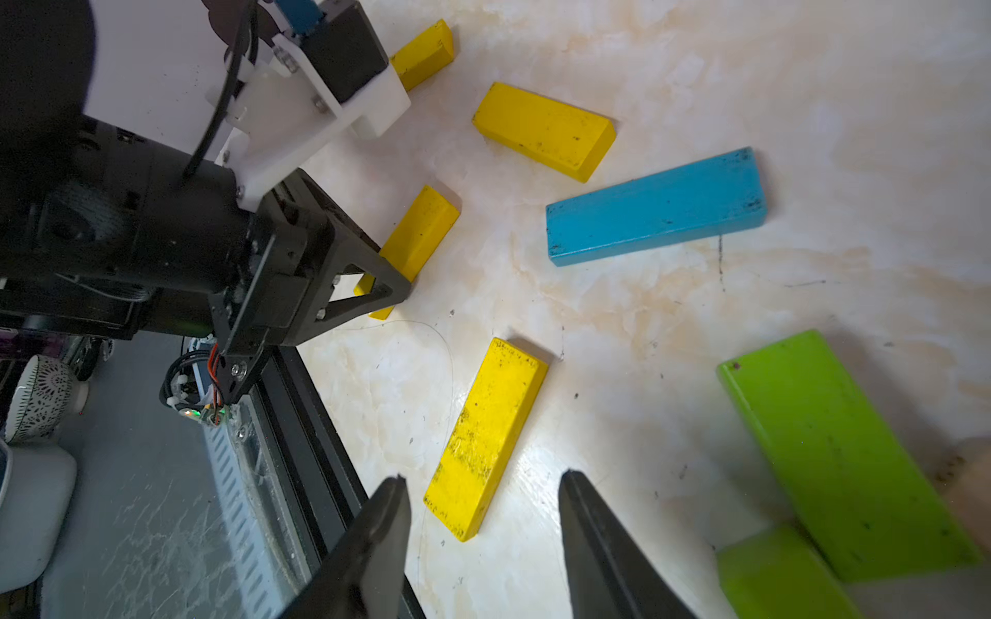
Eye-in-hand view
### For a time-of-flight sensor at the lens, would the yellow bar at (x=425, y=56) or the blue bar at (x=700, y=200) return its echo earlier? Answer the yellow bar at (x=425, y=56) or the blue bar at (x=700, y=200). Return JSON.
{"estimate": "the blue bar"}

### Scanning the image like a line of English text, which would you come to first, the blue bar at (x=700, y=200) or the yellow bar at (x=425, y=56)? Return JSON.
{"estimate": "the yellow bar"}

### If I drag the blue bar at (x=700, y=200) straight toward the yellow block at (x=511, y=372), which way does it move in the image, left or right? Return JSON.
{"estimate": "left"}

### Is it false that the blue bar at (x=700, y=200) is closer to the camera than the yellow bar at (x=425, y=56)? Return JSON.
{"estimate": "no"}

